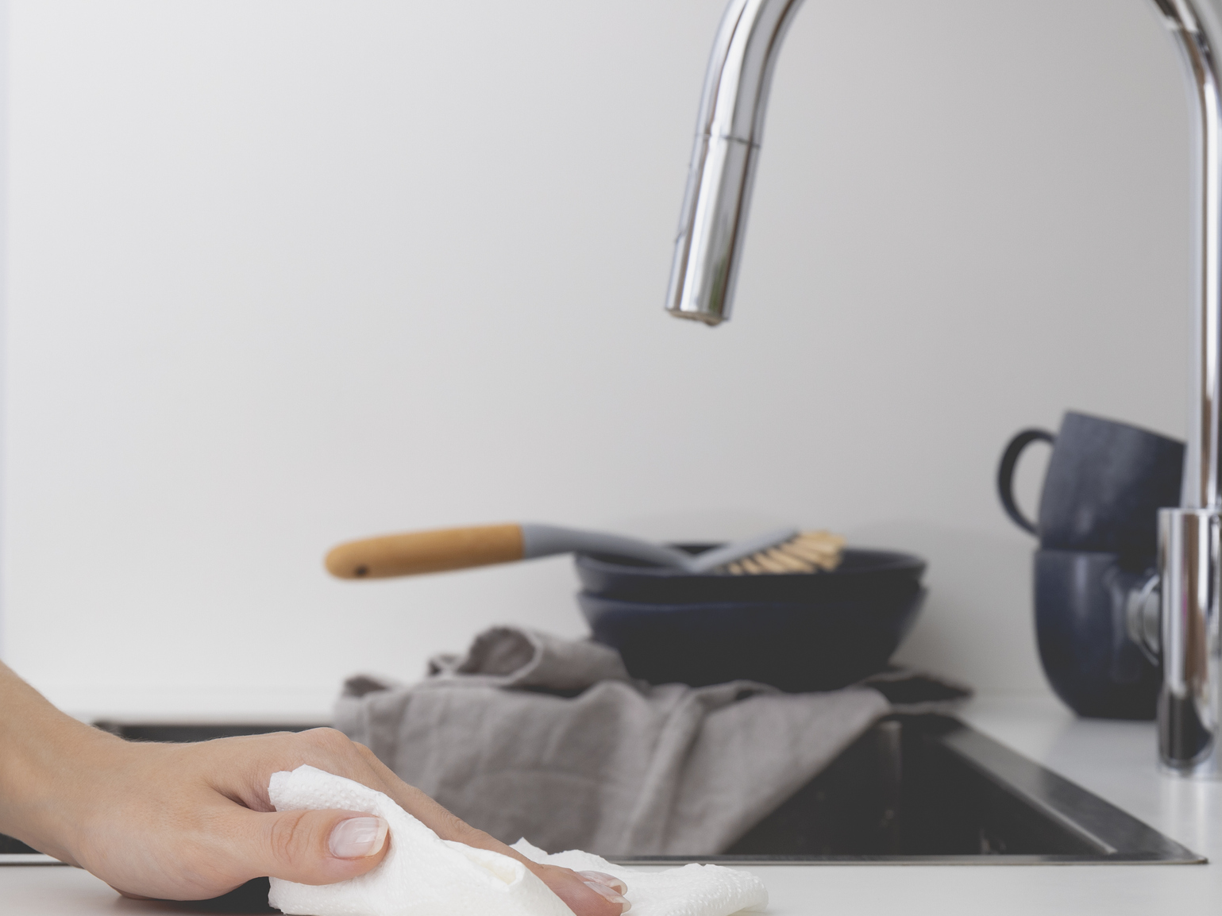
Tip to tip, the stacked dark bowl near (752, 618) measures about 17.5 centimeters.
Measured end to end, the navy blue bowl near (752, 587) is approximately 18.2 centimeters.
